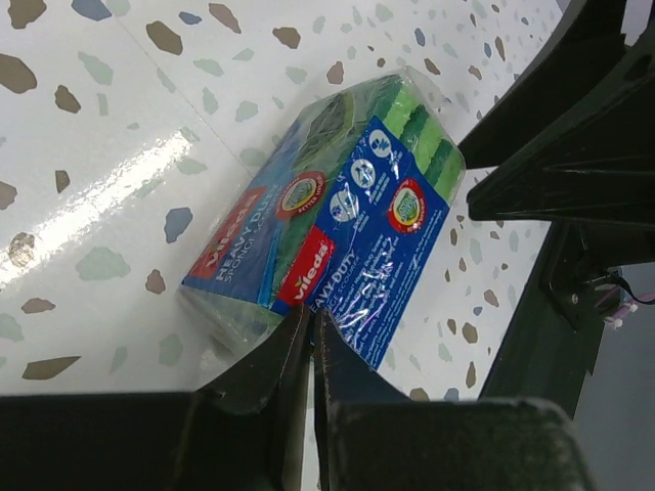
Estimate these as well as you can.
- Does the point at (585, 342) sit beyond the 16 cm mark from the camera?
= Yes.
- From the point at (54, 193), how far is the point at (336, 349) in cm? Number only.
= 14.1
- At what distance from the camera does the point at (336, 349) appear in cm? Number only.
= 9.9
